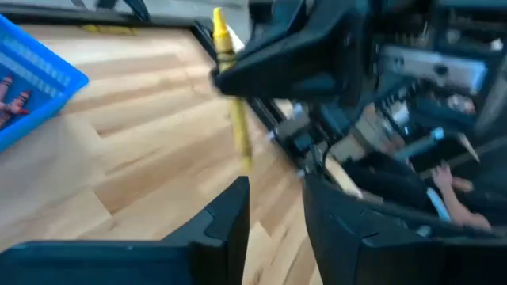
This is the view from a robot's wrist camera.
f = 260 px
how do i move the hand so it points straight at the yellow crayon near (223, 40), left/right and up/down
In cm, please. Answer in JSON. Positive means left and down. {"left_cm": 2.7, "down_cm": -6.1}
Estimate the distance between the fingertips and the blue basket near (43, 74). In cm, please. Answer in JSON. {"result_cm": 32.0}
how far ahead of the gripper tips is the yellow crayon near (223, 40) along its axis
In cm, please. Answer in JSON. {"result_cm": 4.8}
